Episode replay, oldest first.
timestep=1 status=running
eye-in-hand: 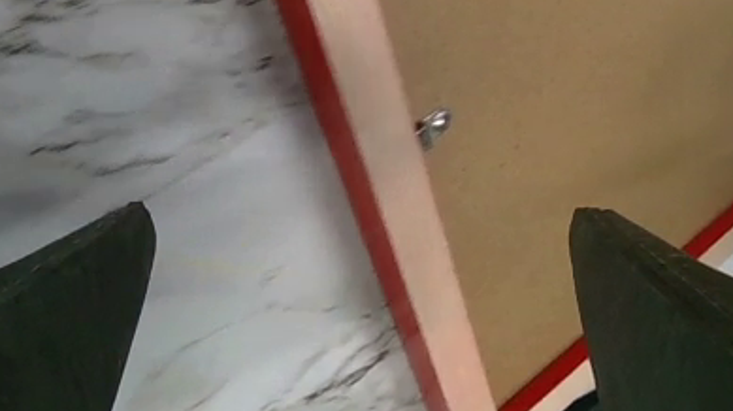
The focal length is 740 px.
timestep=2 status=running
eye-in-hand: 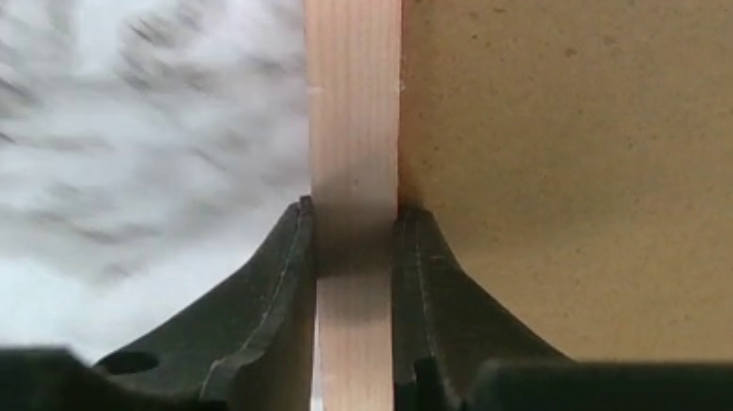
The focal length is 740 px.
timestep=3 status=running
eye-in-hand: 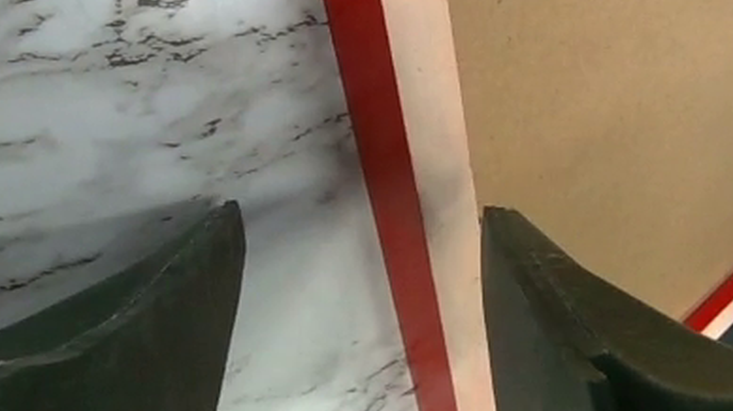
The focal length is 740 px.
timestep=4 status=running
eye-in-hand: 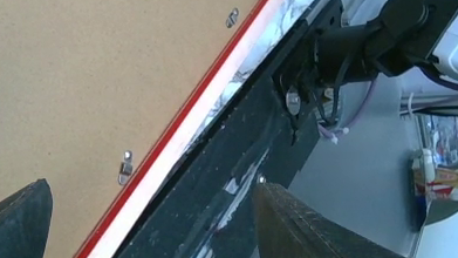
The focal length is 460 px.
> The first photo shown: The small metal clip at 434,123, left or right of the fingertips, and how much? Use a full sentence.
The lateral offset of the small metal clip at 434,123 from the gripper fingertips is 17 mm to the right.
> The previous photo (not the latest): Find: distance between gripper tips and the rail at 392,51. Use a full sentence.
From the end effector fingertips to the rail at 392,51 it is 36 mm.
